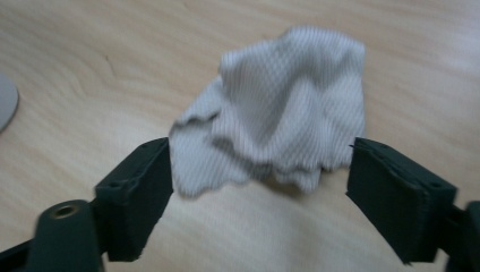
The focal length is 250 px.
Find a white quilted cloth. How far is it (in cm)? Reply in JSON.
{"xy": [272, 121], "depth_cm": 13.0}
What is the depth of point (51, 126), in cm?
16.2
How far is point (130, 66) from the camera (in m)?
0.194
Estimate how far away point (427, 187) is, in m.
0.062
